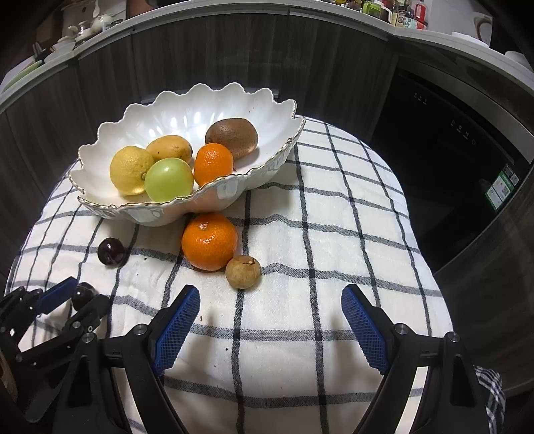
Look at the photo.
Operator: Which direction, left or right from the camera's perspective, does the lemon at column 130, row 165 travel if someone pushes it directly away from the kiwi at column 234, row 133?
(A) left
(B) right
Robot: A
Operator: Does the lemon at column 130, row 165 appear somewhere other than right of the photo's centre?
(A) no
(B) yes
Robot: B
